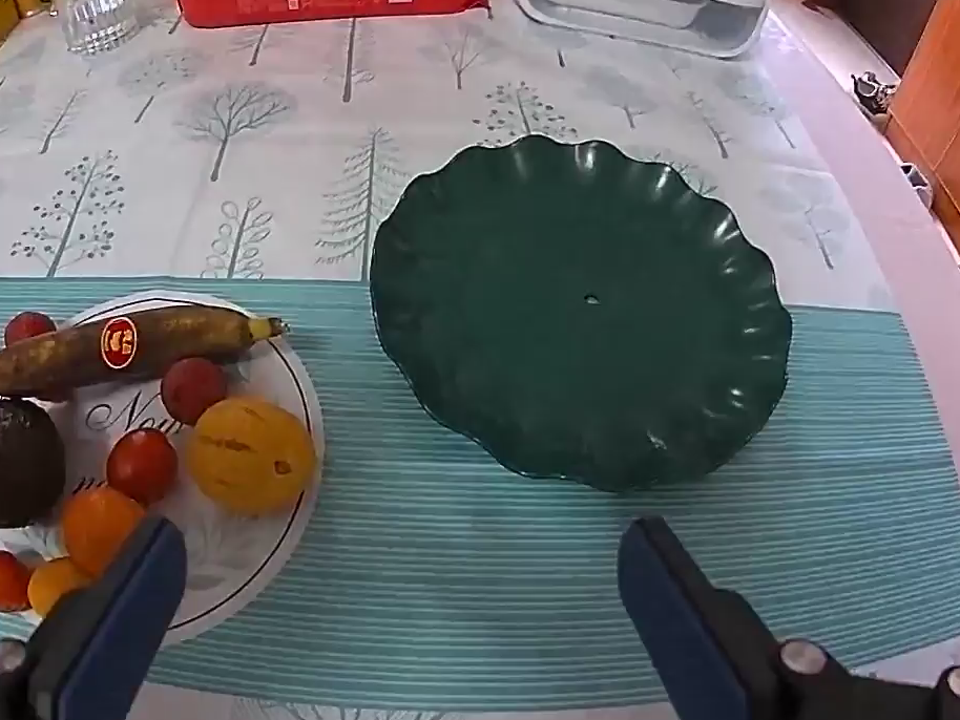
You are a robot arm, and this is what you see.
1. Once the picture is given a quarter turn to the right, is the dark avocado near (8, 463) positioned higher or lower than the yellow melon near (250, 454)?
higher
2. Suppose I mirror this picture across its horizontal axis. Would the white plate near (285, 521) then appear on the left or right?
left
3. A tight bounding box around the yellow melon near (250, 454) must grow to also include the dark avocado near (8, 463). Which side edge has to be pushed outward, the left or right one?
left
